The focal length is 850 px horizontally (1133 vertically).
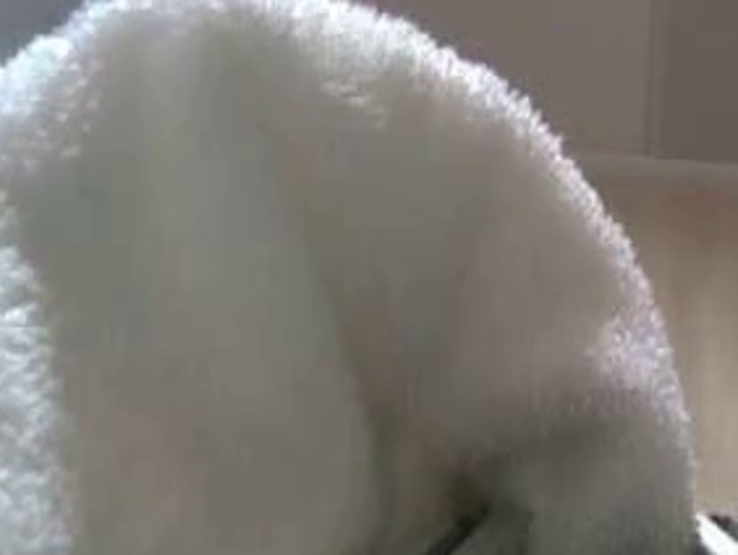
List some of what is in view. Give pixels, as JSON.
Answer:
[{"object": "towel", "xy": [192, 362]}]

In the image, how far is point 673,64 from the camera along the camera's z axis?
0.948 metres

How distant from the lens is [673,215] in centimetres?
91.5

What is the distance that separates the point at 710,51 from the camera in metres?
0.928

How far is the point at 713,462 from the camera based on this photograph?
23.91 inches

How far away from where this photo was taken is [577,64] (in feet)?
3.251

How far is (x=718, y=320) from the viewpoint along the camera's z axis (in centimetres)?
75.0
